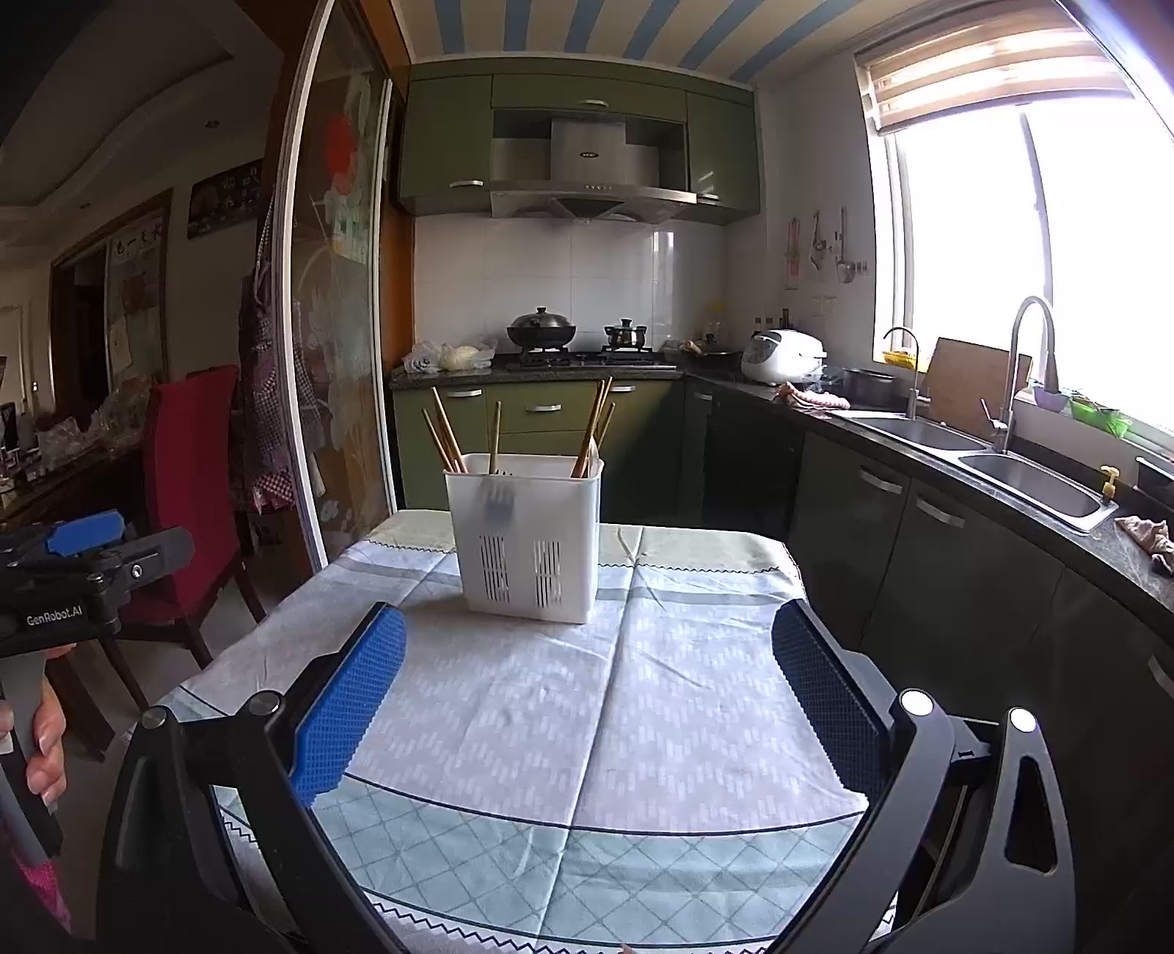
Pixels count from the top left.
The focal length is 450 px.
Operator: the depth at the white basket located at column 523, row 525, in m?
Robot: Roughly 0.401 m
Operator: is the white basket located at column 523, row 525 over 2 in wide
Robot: Yes
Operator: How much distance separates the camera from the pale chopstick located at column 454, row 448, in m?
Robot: Roughly 0.407 m
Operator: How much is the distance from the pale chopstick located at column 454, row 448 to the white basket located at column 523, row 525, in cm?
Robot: Roughly 9.6 cm
